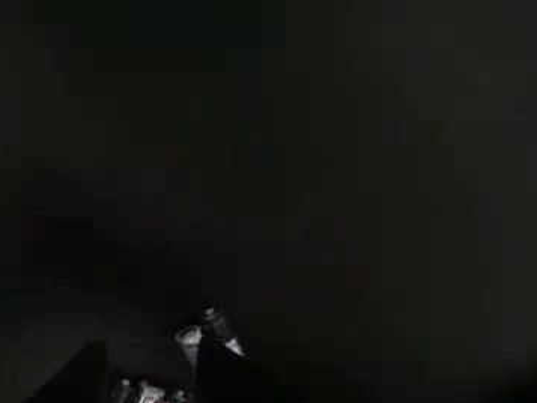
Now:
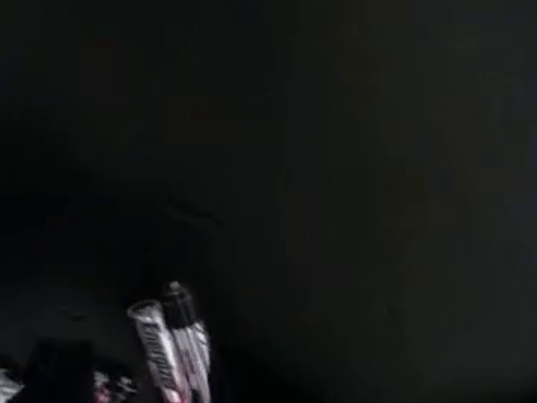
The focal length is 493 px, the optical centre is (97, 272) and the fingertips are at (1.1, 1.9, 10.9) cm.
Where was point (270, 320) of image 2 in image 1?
[293, 333]
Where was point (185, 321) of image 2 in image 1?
[222, 338]
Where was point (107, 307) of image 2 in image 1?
[156, 334]
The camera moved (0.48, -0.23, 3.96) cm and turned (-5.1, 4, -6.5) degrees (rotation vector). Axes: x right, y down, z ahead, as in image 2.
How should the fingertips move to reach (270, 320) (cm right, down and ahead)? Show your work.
In image 1: (293, 333)
Lens distortion: small
Corrected for the turn = (293, 333) rotated by (5.1, -4, 6.5) degrees = (247, 307)
Disparity in x = 247 - 270 = -23 px
Pixels from centre = 247 - 97 = 150 px
Depth = (focal length × move right - pixels from centre × move ahead) / disparity = (493 × 0.48 - 150 × 3.96) / (-23) = (236.64 - 594) / (-23) = -357.36 / (-23) = 15.5 cm
Right of the camera = (x - centre x) × depth / focal length = (270 - 97) × 15.5 / 493 = 5.4 cm
Down from the camera = (y - centre y) × depth / focal length = (320 - 272) × 15.5 / 493 = 1.5 cm
Offset = (right, down, depth) - fingertips = (5.4, 1.5, 15.5) - (1.1, 1.9, 10.9) = (4.3, -0.4, 4.6) cm
Is that point where the fingertips would close? no
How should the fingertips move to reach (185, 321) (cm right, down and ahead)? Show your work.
In image 1: (222, 338)
Lens distortion: small
Corrected for the turn = (222, 338) rotated by (5.1, -4, 6.5) degrees = (179, 305)
Disparity in y = 305 - 321 = -16 px
Pixels from centre = 305 - 272 = 33 px
Depth = (focal length × move down - pixels from centre × move ahead) / disparity = (493 × (-0.23) - 33 × 3.96) / (-16) = (-113.39 - 130.68) / (-16) = -244.07 / (-16) = 15.3 cm
Right of the camera = (x - centre x) × depth / focal length = (185 - 97) × 15.3 / 493 = 2.7 cm
Down from the camera = (y - centre y) × depth / focal length = (321 - 272) × 15.3 / 493 = 1.5 cm
Offset = (right, down, depth) - fingertips = (2.7, 1.5, 15.3) - (1.1, 1.9, 10.9) = (1.6, -0.4, 4.4) cm
Is that point where the fingertips would close? no
